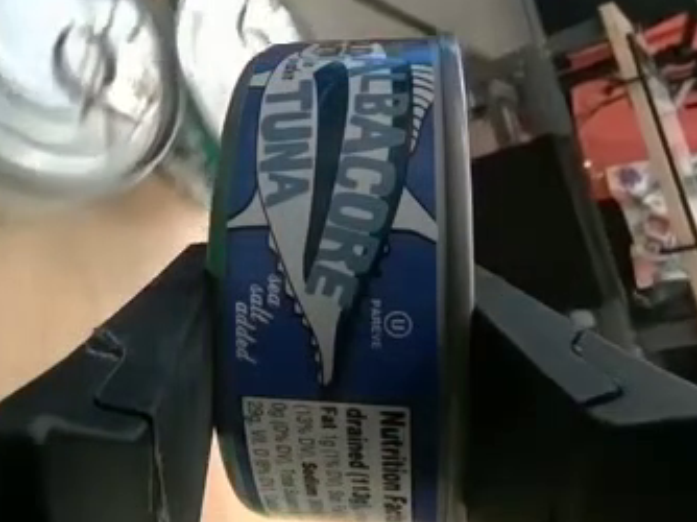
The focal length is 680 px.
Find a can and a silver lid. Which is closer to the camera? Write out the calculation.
Can: pixel (341, 228), depth ≈ 8.6 cm
Silver lid: pixel (26, 24), depth ≈ 16.5 cm
Depths: 8.6 < 16.5
Answer: can
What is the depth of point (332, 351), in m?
0.084
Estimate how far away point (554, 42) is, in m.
2.798
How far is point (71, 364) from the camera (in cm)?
6.8
